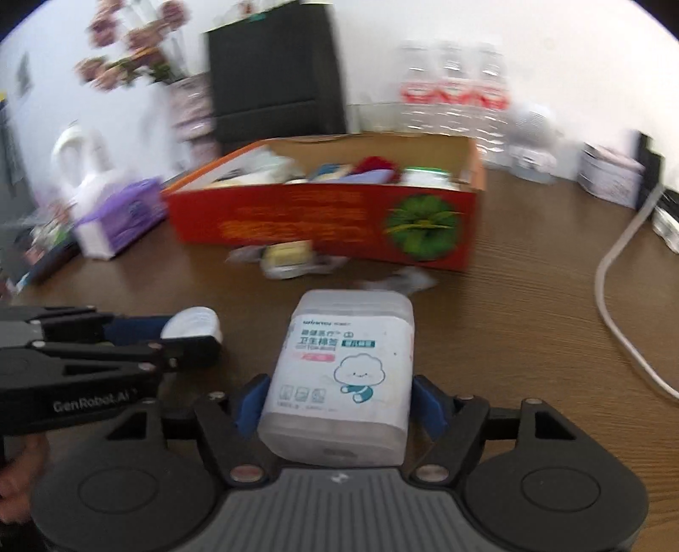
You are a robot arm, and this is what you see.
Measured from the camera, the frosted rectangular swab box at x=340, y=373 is 12 cm away.
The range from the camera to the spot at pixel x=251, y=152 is 43 cm.
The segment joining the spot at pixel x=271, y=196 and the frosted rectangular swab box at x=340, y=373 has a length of 19 cm.
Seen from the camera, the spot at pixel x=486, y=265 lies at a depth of 25 cm.
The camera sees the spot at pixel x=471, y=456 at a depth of 7 cm.
